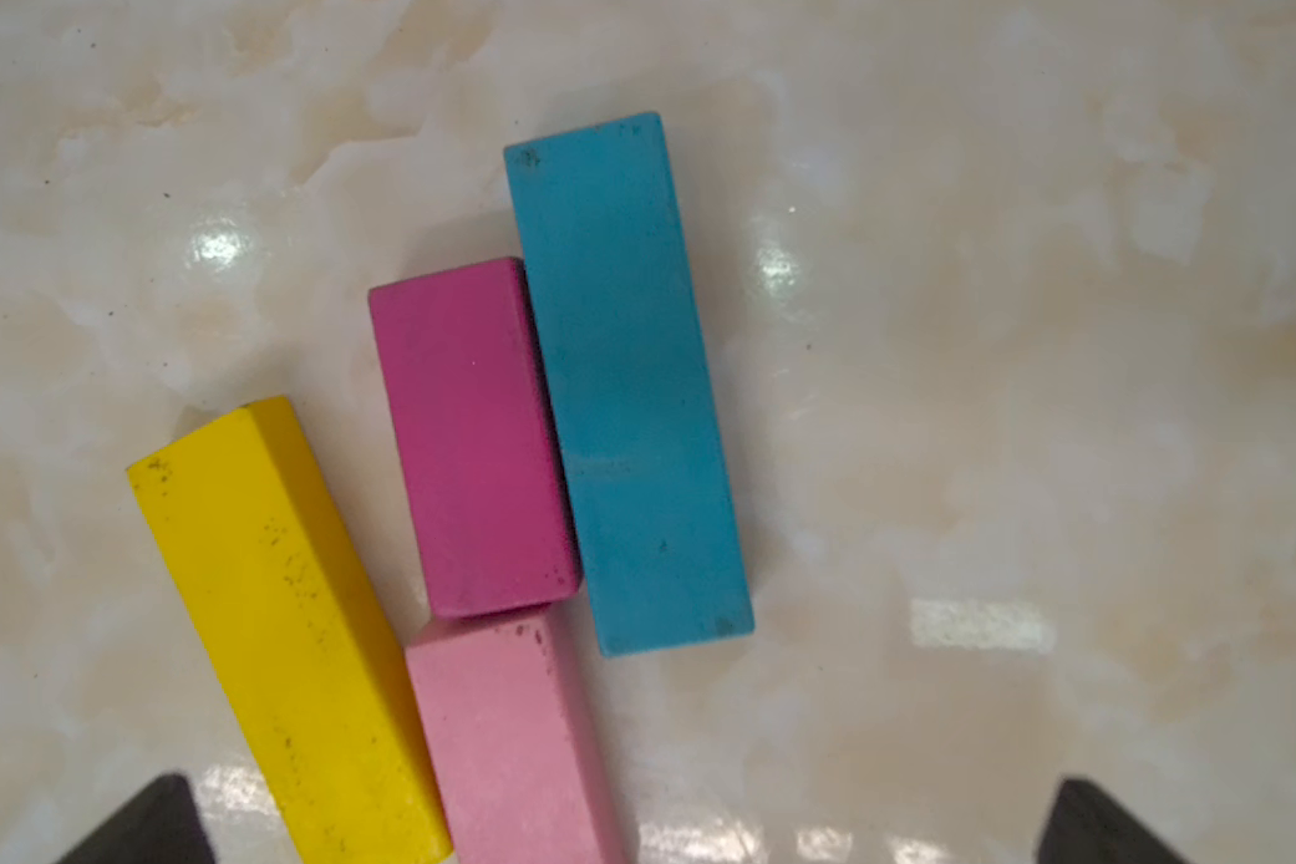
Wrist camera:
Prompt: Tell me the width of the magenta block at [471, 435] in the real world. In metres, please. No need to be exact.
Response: approx. 0.03 m

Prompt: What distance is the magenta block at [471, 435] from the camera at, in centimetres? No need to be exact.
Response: approx. 16 cm

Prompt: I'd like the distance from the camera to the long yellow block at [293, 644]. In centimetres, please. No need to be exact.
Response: approx. 16 cm

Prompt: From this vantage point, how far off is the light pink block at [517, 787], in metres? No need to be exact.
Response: approx. 0.16 m

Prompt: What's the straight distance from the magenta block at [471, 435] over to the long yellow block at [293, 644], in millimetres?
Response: approx. 52 mm

